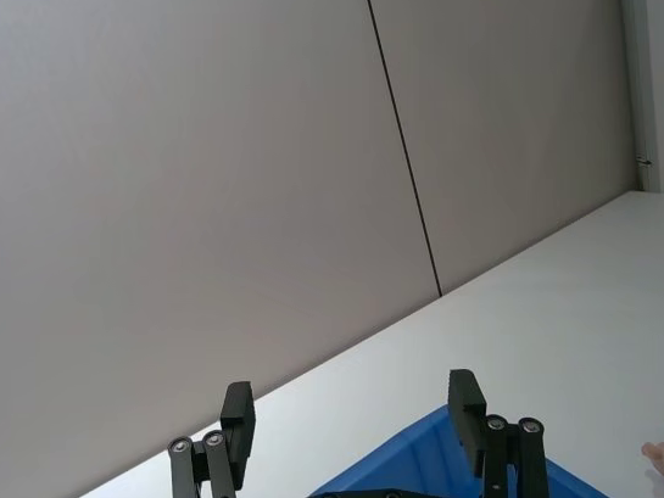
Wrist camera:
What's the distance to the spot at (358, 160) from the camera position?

57.7 centimetres

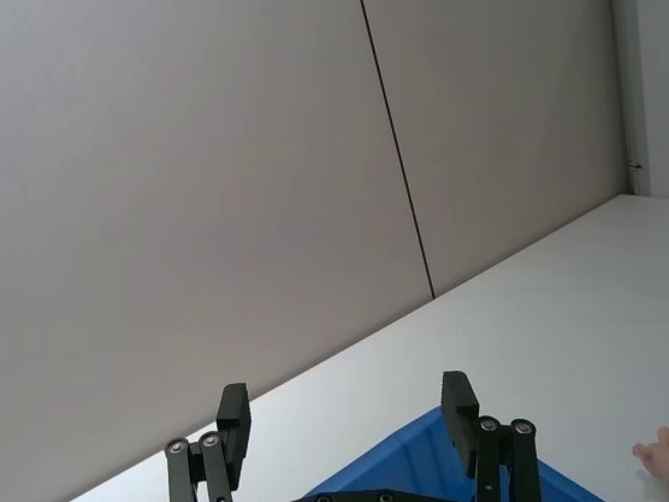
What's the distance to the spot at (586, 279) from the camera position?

61.4 centimetres

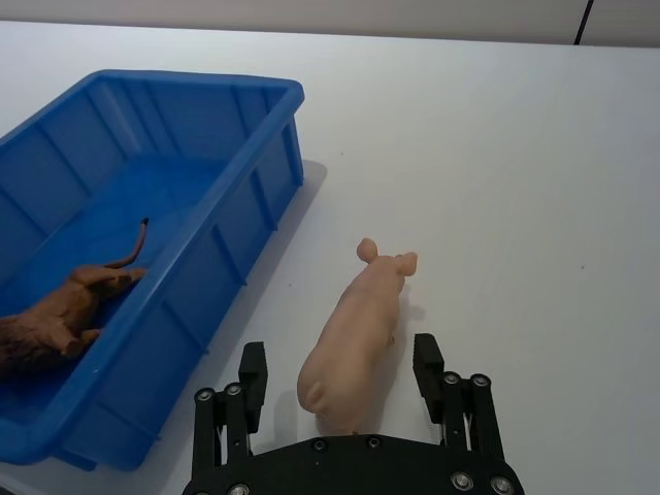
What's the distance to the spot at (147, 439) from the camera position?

18.8 centimetres

